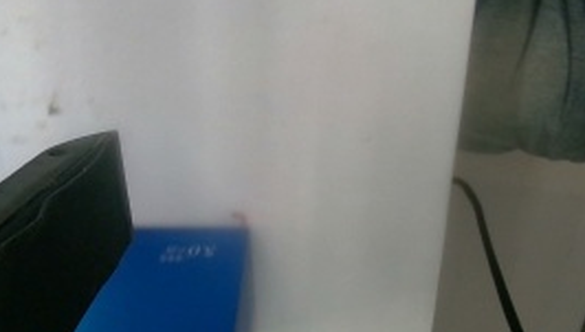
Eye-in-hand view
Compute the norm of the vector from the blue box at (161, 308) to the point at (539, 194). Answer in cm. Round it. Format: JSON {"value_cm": 114}
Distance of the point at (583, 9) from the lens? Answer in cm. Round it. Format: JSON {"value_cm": 38}
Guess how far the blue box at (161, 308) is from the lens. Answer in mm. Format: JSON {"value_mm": 262}
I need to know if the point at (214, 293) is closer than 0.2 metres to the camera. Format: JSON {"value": false}
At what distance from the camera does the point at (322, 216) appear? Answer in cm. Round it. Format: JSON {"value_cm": 34}
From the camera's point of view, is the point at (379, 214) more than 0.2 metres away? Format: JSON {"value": true}
